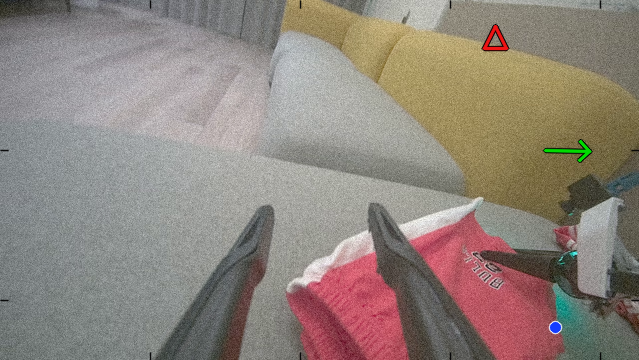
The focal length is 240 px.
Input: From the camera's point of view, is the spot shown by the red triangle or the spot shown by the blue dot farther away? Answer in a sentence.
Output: Between the spot shown by the red triangle and the spot shown by the blue dot, the one that lies farther from the camera is the spot shown by the red triangle.
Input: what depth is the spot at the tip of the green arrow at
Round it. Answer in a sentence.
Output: The distance between the camera and the spot at the tip of the green arrow comes out to 22 inches.
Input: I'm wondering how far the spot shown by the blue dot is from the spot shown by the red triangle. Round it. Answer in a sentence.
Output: The distance of the spot shown by the red triangle from the spot shown by the blue dot is about 55 inches.
